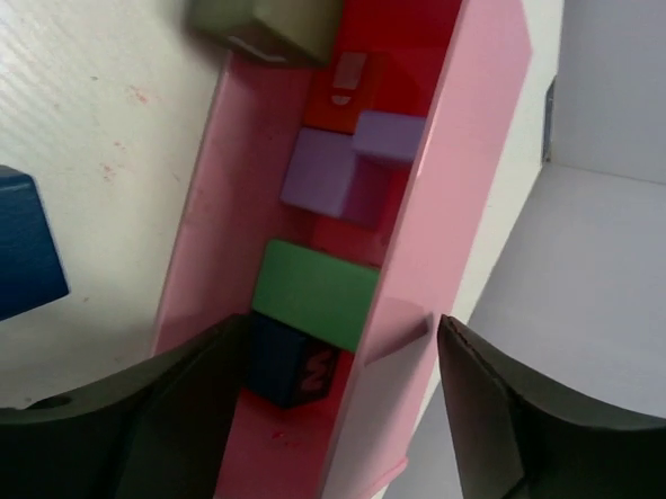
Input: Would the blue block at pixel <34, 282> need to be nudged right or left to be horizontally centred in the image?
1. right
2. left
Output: 1
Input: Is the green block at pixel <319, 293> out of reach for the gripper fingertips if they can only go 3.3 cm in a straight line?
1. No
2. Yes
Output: 1
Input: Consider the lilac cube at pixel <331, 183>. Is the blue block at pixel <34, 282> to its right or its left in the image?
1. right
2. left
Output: 2
